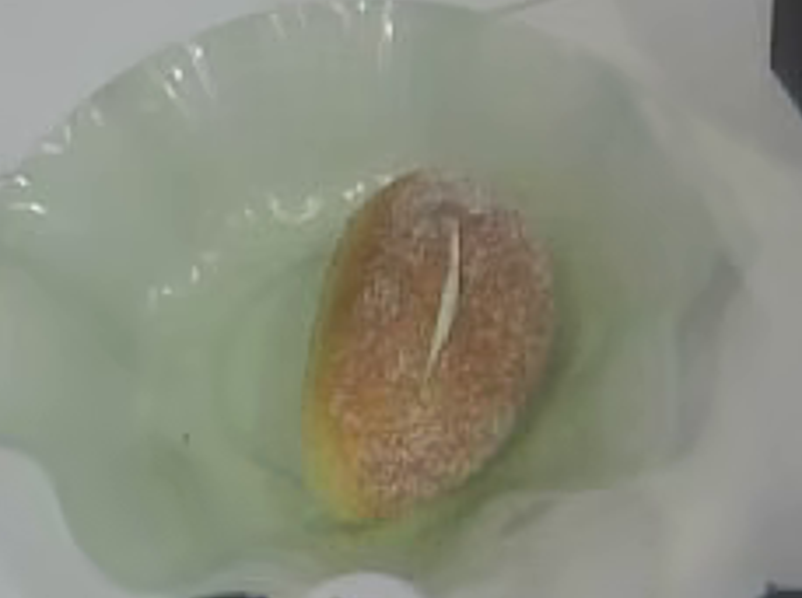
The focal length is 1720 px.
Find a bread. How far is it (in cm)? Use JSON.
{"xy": [418, 344], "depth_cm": 46.7}
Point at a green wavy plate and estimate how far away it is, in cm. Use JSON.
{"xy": [103, 358], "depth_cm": 52.3}
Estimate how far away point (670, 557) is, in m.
0.490
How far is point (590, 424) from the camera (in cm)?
48.7
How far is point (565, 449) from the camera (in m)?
0.484
